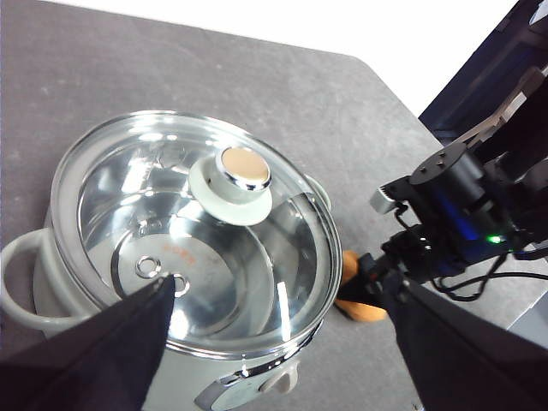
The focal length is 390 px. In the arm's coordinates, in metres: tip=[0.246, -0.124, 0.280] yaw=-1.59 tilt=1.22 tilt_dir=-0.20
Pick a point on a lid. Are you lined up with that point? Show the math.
Lid: pixel (155, 215)
Spot straight below the gripper: below the image
Error right in the image ≈ -0.044 m
Error up in the image ≈ 0.208 m
Image right, in the arm's axes = (cos(yaw), sin(yaw)) = (cos(-1.59), sin(-1.59)) = (-0.019, -1.000)
Image up, in the arm's axes = (-sin(yaw), cos(yaw)) = (1.000, -0.019)
Move = error right * image right + error up * image up = -0.044 * (-0.019, -1.000) + 0.208 * (1.000, -0.019) = (0.209, 0.040) m
Goal = tip + move = (0.246, -0.124) + (0.209, 0.040) = (0.455, -0.084) m
Distance to move = sqrt(0.209^2 + 0.040^2) = 0.213 m
Lined up (within 0.02 m)? 0.213 >= 0.02, so no
